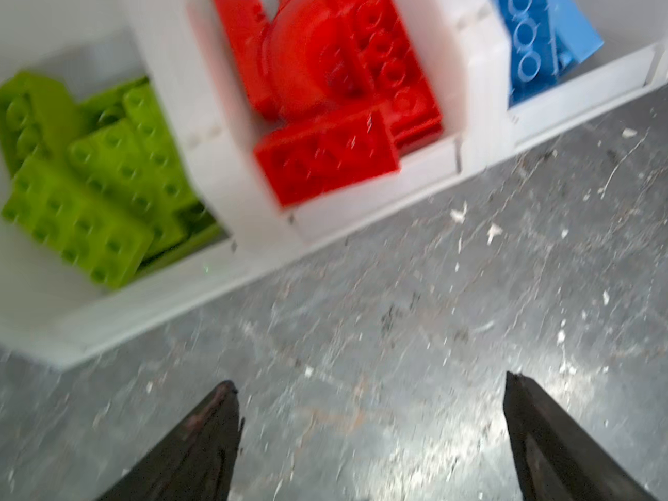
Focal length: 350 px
Would pushing the lime green brick at (x=65, y=215) toward the red studded plastic brick at (x=320, y=155) send it rightward in this image?
yes
Suppose the image were accidentally flipped horizontally. Would the lime green brick at (x=65, y=215) then show up to the right or left of the red studded plastic brick at (x=320, y=155)?
right
